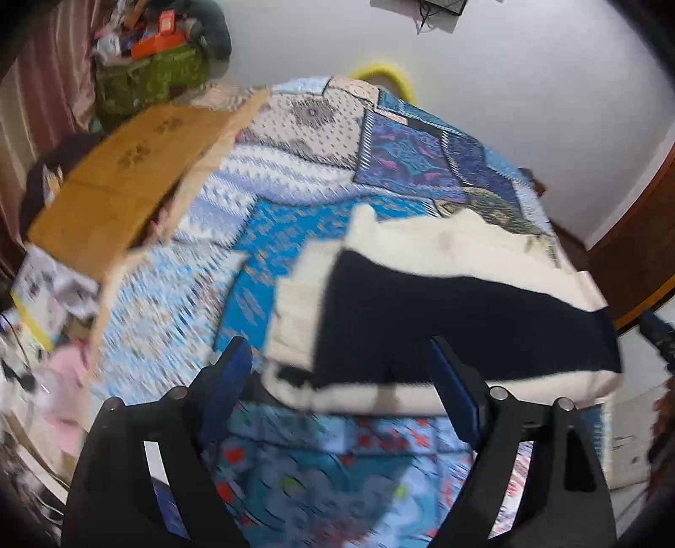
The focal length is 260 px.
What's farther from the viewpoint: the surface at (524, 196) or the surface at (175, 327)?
surface at (524, 196)
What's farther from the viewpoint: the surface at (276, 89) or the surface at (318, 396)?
surface at (276, 89)
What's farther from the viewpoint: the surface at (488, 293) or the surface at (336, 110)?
surface at (336, 110)
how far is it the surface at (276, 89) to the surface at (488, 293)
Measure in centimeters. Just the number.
60.5
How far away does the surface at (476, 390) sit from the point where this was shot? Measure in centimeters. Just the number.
7.1
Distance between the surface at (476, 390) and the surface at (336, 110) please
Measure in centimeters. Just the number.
56.7
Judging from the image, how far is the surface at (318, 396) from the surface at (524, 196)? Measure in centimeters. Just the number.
67.4
